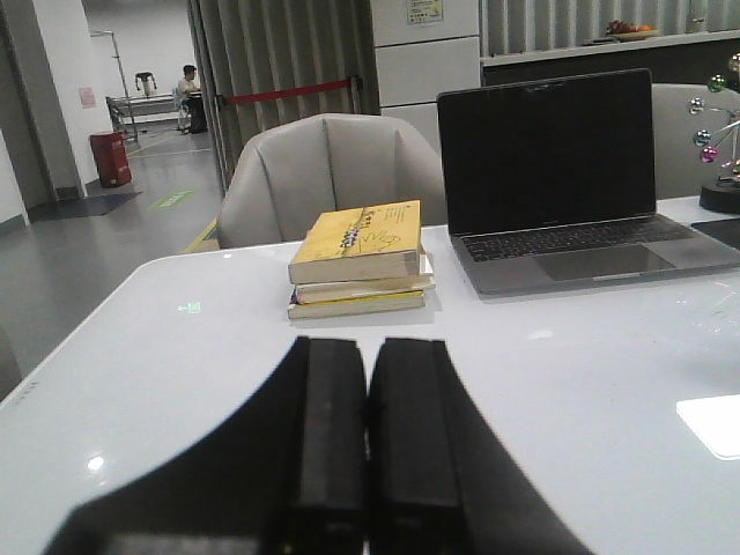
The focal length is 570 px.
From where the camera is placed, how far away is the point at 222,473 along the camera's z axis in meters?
0.072

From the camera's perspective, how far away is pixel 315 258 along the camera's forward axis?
2.063 feet

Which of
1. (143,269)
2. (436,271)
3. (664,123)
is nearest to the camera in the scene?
(436,271)

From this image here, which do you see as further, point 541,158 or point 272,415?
point 541,158

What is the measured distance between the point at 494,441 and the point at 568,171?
30.88 inches

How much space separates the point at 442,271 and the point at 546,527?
663 mm

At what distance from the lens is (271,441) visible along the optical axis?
0.081 meters

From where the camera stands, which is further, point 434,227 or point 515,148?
point 434,227

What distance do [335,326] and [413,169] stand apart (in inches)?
23.26

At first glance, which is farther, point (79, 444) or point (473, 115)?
point (473, 115)

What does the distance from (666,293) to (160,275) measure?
2.155 feet

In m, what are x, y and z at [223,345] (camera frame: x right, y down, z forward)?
(-0.154, 0.098, 0.594)

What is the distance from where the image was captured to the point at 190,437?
45.0cm

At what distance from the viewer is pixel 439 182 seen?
1093mm

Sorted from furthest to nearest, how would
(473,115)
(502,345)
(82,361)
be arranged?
(473,115), (82,361), (502,345)

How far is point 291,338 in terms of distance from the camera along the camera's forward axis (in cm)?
59.4

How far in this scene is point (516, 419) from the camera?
1.399 ft

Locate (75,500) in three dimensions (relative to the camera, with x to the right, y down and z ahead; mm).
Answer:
(-205, 172, 397)

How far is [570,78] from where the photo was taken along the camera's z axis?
0.796 m

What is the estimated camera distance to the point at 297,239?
116.0 centimetres

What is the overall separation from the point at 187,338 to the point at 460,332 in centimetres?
29.5

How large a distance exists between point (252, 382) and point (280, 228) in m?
0.653

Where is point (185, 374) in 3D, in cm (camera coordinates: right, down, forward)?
(-17.8, 11.7, 54.7)
